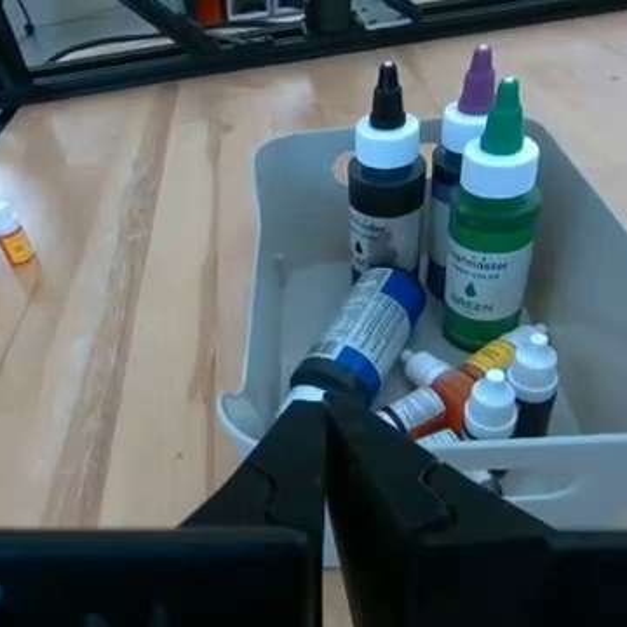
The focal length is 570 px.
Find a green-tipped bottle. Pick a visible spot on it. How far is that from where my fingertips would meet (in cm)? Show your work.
Where the fingertips would meet: pixel (322, 411), depth ≈ 10.9 cm
Green-tipped bottle: pixel (495, 202), depth ≈ 21.2 cm
Ahead = object depth − fingertip depth = 21.2 − 10.9 = 10.3 cm
Right of the fingertips ≈ 7.5 cm
Down from the fingertips ≈ -6.1 cm
Distance = √(ahead² + right² + down²) = √(10.3² + 7.5² + (-6.1)²) = 14.1 cm
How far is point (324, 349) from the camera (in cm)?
23.5
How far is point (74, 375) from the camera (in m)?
0.297
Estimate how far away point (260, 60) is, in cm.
61.4
